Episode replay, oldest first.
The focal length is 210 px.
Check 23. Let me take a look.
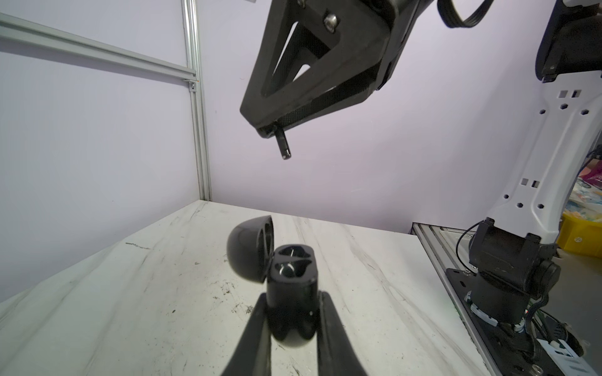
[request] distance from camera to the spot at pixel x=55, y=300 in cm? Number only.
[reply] 34.0
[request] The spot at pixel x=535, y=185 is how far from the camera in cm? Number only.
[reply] 27.6
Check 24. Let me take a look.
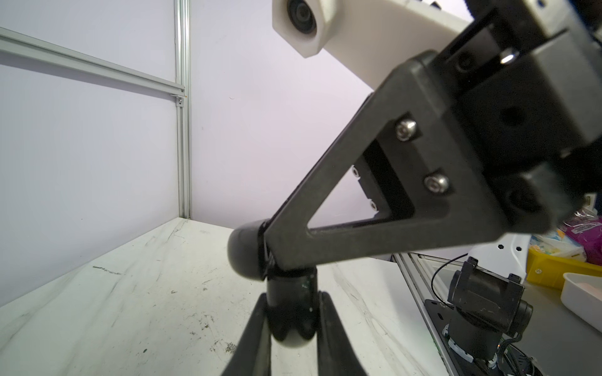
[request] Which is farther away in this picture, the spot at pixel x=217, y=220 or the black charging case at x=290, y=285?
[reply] spot at pixel x=217, y=220
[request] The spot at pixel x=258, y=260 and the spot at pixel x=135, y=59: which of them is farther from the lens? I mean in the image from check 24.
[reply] spot at pixel x=135, y=59
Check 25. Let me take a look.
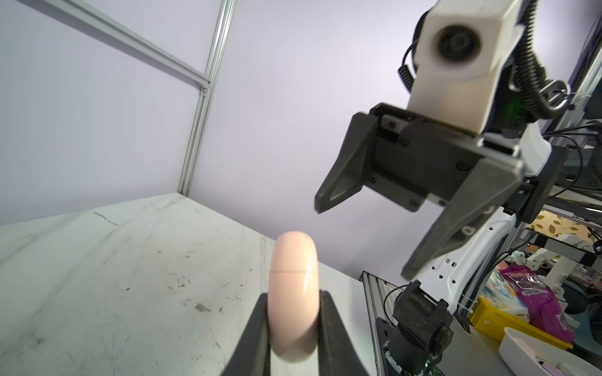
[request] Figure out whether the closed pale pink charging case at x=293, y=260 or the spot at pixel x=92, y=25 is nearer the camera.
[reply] closed pale pink charging case at x=293, y=260
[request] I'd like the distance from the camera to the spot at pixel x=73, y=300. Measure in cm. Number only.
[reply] 30.7
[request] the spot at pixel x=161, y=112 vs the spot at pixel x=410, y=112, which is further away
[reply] spot at pixel x=161, y=112
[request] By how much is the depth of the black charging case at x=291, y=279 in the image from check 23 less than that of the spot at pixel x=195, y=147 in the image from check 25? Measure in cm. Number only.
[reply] 71.4
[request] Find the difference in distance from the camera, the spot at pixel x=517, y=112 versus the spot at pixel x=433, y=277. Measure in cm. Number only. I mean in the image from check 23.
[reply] 9.0
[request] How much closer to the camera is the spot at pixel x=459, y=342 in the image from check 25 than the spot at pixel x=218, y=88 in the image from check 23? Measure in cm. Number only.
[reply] 15.6
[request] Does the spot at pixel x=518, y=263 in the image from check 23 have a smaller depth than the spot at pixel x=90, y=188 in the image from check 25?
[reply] Yes.
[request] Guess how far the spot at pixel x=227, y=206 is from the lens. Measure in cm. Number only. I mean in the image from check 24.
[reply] 74.9
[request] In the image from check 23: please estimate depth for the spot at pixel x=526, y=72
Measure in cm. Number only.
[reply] 49.7
